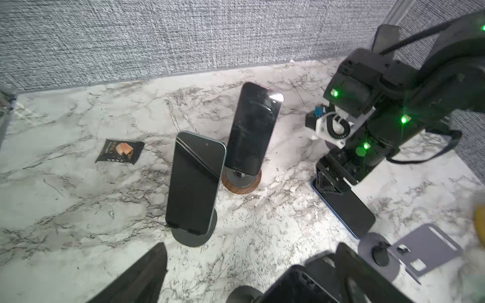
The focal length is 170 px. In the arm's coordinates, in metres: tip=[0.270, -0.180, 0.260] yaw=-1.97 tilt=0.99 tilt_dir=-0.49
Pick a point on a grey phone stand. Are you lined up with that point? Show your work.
Grey phone stand: pixel (420, 250)
Going straight down, the gripper lands at: (229, 253)
Offset right in the picture ≈ 0.305 m
Offset up in the picture ≈ 0.006 m
Picture right, in the arm's axes = (cos(yaw), sin(yaw)) = (cos(-1.97), sin(-1.97)) = (-0.389, -0.921)
Picture up, in the arm's axes = (-sin(yaw), cos(yaw)) = (0.921, -0.389)
Move = offset right * picture right + offset up * picture up = 0.305 * (-0.389, -0.921) + 0.006 * (0.921, -0.389) = (-0.113, -0.283) m
Goal = tip + move = (0.270, -0.180) + (-0.113, -0.283) = (0.157, -0.463) m
Distance to move = sqrt((-0.113)^2 + (-0.283)^2) = 0.305 m
Lined up (within 0.02 m)? 0.305 >= 0.02, so no
